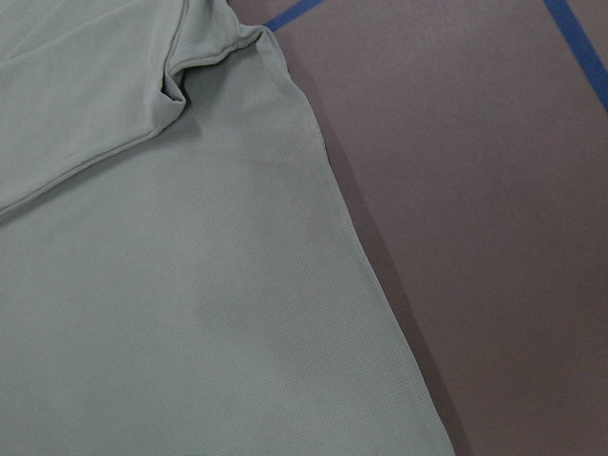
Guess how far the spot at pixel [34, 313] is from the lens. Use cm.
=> The spot at pixel [34, 313] sits about 37.0 centimeters away.
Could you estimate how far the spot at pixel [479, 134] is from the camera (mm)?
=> It's about 257 millimeters away.
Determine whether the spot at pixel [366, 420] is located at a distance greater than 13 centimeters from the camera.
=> yes
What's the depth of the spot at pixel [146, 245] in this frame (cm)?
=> The camera is 33.5 centimeters from the spot at pixel [146, 245].
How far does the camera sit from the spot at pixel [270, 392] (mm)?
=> About 287 millimeters.
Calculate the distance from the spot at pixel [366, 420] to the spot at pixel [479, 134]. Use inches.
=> Roughly 7.2 inches.
